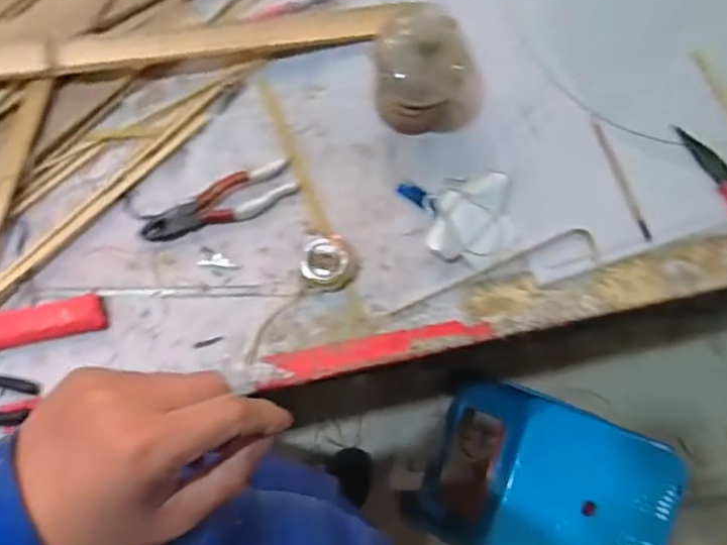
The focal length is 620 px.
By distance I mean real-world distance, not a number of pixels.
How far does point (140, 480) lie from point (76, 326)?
463 mm

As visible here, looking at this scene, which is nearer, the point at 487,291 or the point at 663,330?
the point at 487,291

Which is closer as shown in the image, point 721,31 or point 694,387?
point 721,31

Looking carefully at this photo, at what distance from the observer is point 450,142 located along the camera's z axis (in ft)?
2.430

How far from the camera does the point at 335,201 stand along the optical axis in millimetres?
723

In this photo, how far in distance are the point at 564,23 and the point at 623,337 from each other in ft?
2.690

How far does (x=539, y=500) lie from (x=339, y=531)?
62.6cm

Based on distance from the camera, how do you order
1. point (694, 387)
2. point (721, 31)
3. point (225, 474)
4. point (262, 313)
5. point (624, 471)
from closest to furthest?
point (225, 474) < point (262, 313) < point (721, 31) < point (624, 471) < point (694, 387)

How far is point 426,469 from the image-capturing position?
127.4 centimetres

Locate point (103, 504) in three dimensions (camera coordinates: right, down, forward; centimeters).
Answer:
(-11.2, 10.0, 25.9)

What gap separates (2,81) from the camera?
70.0cm

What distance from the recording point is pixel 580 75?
77.1 centimetres

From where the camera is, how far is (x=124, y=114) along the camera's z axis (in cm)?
74.0

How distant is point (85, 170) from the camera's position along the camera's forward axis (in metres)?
0.726

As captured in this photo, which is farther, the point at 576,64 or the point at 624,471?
the point at 624,471

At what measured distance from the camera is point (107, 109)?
72.4 centimetres

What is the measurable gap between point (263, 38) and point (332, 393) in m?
0.783

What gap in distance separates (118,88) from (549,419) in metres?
0.716

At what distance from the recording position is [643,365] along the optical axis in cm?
136.4

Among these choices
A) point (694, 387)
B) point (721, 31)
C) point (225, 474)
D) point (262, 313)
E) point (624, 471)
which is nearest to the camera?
point (225, 474)

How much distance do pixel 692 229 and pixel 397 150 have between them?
13.93 inches

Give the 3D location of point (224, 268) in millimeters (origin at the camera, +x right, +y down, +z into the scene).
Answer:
(-153, -1, 696)

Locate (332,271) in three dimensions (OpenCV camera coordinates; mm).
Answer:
(-32, 2, 664)
